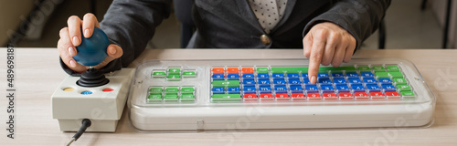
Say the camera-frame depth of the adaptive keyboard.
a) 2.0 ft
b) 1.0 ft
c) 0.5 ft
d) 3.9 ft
d) 3.9 ft
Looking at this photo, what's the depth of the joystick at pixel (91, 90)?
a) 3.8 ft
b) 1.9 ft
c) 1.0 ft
a) 3.8 ft
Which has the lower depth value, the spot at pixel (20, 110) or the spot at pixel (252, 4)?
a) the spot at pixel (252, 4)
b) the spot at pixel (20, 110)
b) the spot at pixel (20, 110)
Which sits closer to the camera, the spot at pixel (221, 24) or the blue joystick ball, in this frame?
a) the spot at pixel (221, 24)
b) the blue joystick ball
b) the blue joystick ball
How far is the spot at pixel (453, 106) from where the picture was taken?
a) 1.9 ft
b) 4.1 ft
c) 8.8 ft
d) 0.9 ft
b) 4.1 ft
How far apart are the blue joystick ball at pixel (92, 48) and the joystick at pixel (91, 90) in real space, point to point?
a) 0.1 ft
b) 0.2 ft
b) 0.2 ft
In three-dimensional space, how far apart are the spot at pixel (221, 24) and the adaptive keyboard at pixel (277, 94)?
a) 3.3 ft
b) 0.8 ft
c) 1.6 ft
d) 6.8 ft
c) 1.6 ft
